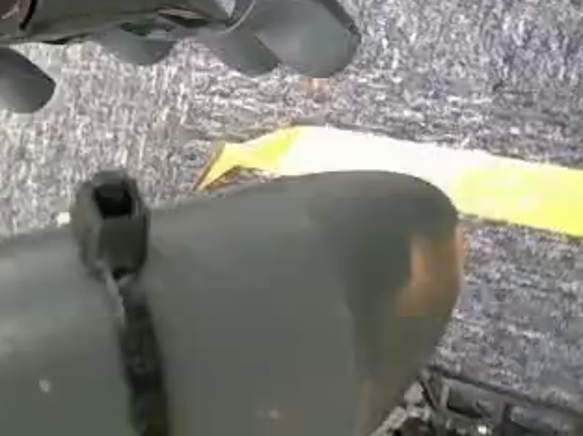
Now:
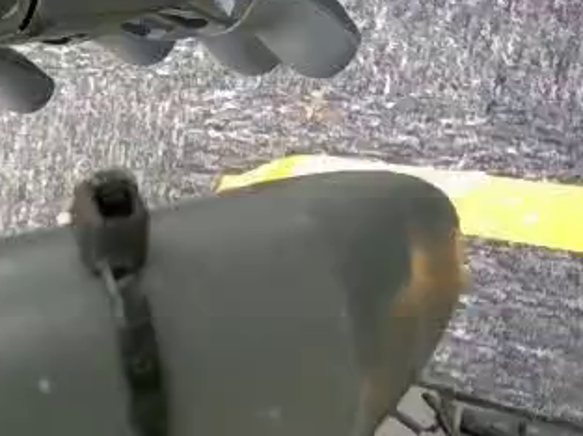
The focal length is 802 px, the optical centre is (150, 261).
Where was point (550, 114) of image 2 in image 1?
[557, 96]
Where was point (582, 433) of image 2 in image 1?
[566, 415]
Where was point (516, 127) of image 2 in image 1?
[522, 108]
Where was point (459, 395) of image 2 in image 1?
[447, 373]
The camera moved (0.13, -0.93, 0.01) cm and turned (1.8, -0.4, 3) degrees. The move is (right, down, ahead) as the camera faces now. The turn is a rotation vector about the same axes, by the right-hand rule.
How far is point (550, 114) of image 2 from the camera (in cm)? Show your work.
Same point in image 1: (557, 96)
Lens distortion: small
Without the rotation = (557, 96) rotated by (-1.8, 0.4, -3) degrees = (553, 100)
Parallax in y = 100 - 114 = -14 px
Pixels from centre = 100 - 261 = -161 px
Depth = (focal length × move down - pixels from centre × move ahead) / parallax = (802 × (-0.93) - (-161) × 0.01) / (-14) = (-745.86 - (-1.61)) / (-14) = -744.25 / (-14) = 53.2 cm
